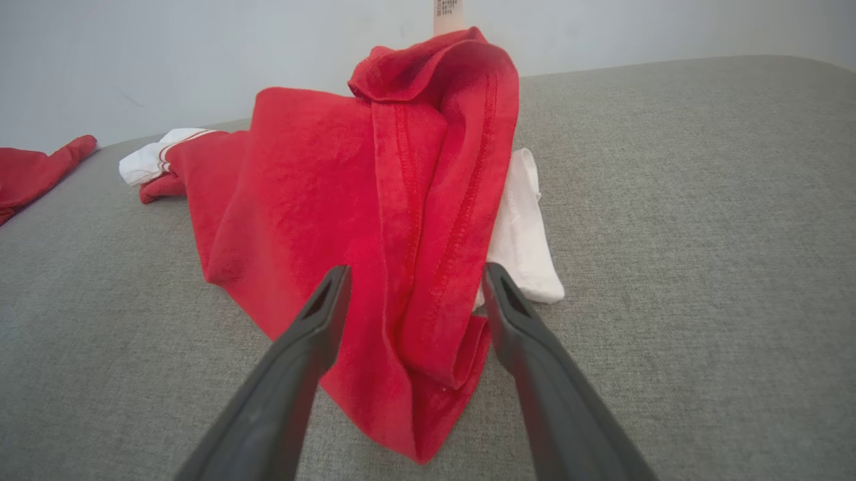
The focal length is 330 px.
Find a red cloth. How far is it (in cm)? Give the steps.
Location: (358, 181)
Opposite edges: (269, 335), (517, 79)
Apparent size = √((517 - 269)² + (335 - 79)²) = 356 px
Physical size ≈ 18.3 cm
Depth = focal length · physical size / apparent size = 330 · 18.3 / 356 = 17.0 cm
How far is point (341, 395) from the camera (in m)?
0.127
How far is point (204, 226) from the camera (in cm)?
20.1
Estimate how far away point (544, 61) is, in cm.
48.2
